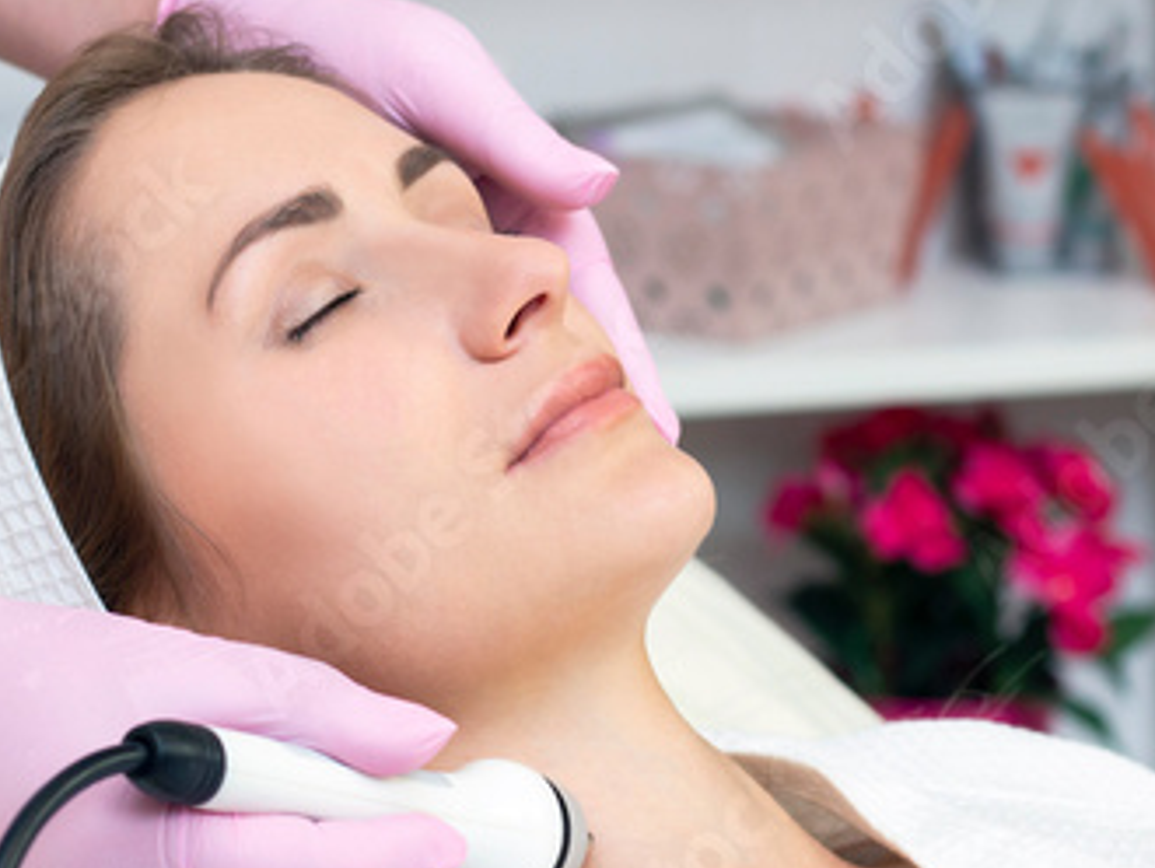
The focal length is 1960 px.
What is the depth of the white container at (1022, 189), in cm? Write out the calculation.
Edge pixels: (1031, 87), (1009, 271)
True size ~ 23.4 cm
Size in the image = sqrt((1031 - 1009)**2 + (271 - 87)**2) = 185 px
Depth = focal length * true size / size in the image = 1960 * 23.4 / 185 = 247.9 cm
